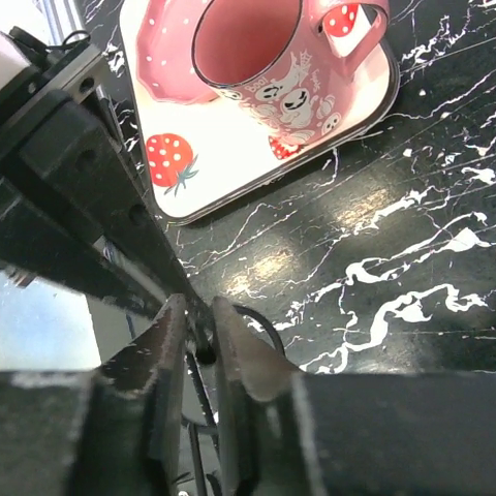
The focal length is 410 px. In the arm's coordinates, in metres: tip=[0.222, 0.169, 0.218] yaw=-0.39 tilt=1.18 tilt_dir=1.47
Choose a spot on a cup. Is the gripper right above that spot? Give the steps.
Cup: at (295, 62)
Spot straight below the gripper: (354, 324)
Gap right in the image ≈ 0.005 m (measured parallel to the ground, though from here the point appears left of the landing spot)
Gap up in the image ≈ 0.166 m
Image right, in the arm's axes = (cos(yaw), sin(yaw)) = (cos(-0.39), sin(-0.39)) = (0.925, -0.380)
Image up, in the arm's axes = (-sin(yaw), cos(yaw)) = (0.380, 0.925)
Move = gap right × image right + gap up × image up = 0.005 × (0.925, -0.380) + 0.166 × (0.380, 0.925) = (0.068, 0.152) m
Goal = tip + move = (0.222, 0.169) + (0.068, 0.152) = (0.290, 0.321) m
Distance to move = √(0.068² + 0.152²) = 0.167 m
Lined up (within 0.02 m)? 0.167 ≥ 0.02, so no
